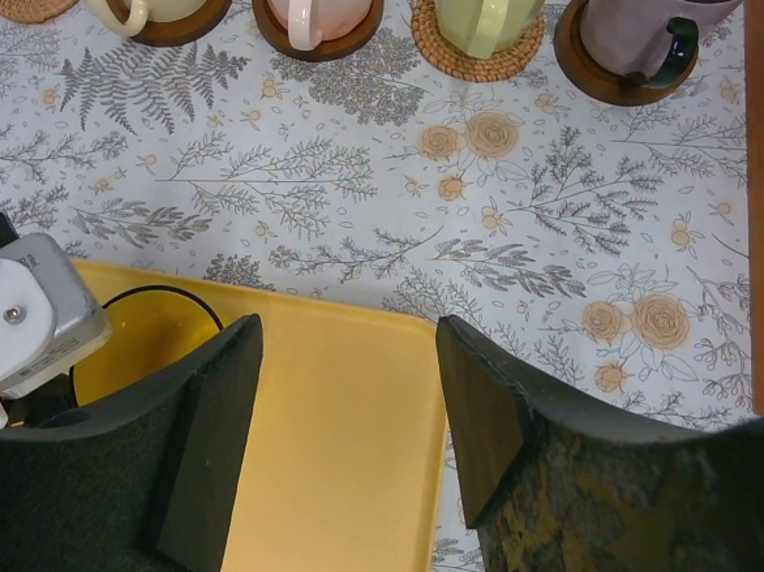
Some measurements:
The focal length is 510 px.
Right now, the dark brown coaster at pixel [334, 50] is 31.7cm from the gripper tips.
In the gripper's forward direction, the gap from the tips to the woven tan coaster at pixel [443, 56] measures 30.8cm.
Relative to the camera, the tray at pixel [342, 474] sits at a depth of 33.3cm.
